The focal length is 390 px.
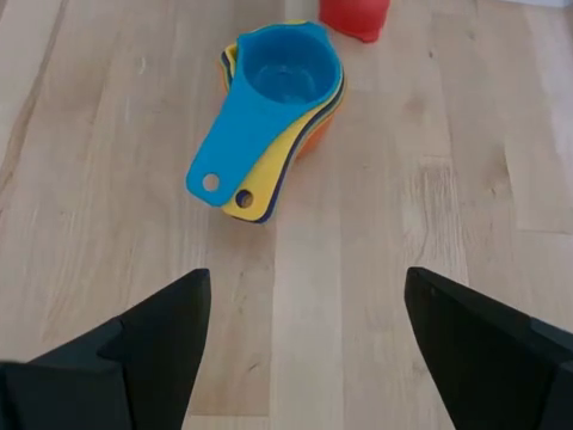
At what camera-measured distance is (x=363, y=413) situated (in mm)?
235

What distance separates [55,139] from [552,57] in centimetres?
42.6

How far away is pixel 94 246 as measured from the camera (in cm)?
24.6

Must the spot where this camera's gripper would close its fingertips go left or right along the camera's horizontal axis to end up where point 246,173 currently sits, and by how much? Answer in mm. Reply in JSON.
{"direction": "left", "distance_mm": 28}

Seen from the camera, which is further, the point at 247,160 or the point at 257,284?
the point at 257,284

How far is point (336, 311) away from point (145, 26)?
27.0 cm

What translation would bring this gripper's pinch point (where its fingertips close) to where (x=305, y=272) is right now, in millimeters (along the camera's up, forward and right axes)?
(-19, 151, 7)

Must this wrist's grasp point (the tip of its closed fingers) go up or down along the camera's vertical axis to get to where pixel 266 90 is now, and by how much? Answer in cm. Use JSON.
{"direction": "up", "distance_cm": 9.9}

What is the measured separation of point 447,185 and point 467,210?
0.02 meters

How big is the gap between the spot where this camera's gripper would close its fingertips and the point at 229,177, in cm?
11.5

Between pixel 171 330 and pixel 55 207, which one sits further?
pixel 55 207

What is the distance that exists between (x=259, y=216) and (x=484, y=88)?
247 mm

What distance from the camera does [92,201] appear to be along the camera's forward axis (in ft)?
0.84

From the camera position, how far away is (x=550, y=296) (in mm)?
280

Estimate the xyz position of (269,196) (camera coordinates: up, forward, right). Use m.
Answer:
(0.010, 0.218, -0.010)

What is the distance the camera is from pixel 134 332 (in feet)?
0.22

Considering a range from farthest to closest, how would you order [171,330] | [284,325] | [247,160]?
[284,325] > [247,160] > [171,330]

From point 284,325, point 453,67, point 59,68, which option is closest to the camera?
point 284,325

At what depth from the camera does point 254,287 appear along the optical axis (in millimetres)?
252

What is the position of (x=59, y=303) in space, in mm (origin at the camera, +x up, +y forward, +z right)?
(-55, 231, -140)

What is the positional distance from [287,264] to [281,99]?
108 millimetres

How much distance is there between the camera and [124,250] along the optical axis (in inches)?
9.77

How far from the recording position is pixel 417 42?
349mm

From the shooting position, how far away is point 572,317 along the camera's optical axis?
27.7 centimetres

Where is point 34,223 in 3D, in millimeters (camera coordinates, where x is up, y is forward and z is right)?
(-6, 245, -165)

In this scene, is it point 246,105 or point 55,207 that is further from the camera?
point 55,207

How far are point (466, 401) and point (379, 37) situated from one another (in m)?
0.33
